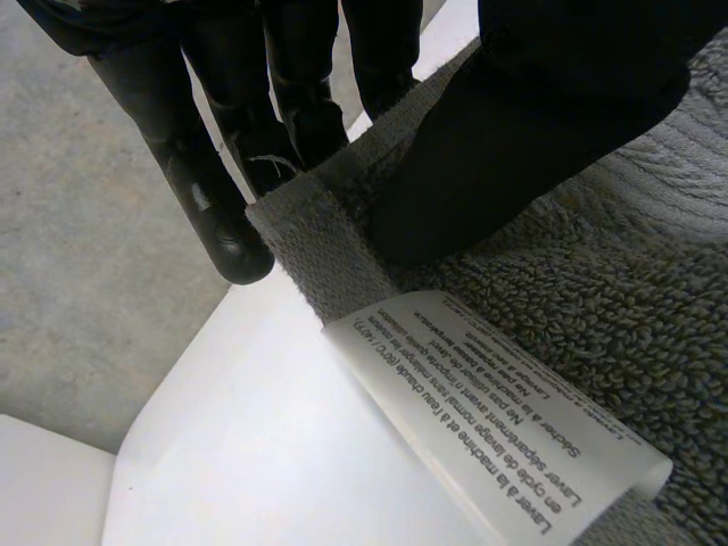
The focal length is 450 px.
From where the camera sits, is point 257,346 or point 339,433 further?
point 257,346

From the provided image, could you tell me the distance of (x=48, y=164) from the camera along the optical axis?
0.424 m

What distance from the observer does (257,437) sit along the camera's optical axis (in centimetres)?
27.3

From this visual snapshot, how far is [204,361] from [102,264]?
0.153 m

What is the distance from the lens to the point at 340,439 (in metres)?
0.211

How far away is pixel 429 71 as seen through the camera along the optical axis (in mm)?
449

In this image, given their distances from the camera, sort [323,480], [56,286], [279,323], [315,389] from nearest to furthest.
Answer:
[323,480] < [315,389] < [279,323] < [56,286]

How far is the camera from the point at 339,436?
0.701 ft

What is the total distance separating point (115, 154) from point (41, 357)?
22.6 centimetres

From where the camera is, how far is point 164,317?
501 mm

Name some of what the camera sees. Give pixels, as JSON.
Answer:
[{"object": "white care label", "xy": [489, 411]}]

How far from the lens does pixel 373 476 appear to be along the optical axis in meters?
0.182

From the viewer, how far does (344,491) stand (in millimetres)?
190

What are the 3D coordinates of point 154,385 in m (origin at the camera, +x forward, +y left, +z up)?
(0.512, 0.243, -0.125)

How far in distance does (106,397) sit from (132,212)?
21.1cm

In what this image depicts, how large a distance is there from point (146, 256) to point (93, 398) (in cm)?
17.1

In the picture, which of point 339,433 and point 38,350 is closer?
point 339,433

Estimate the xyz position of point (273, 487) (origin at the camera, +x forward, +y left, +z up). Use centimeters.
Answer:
(23.0, 4.7, -10.9)
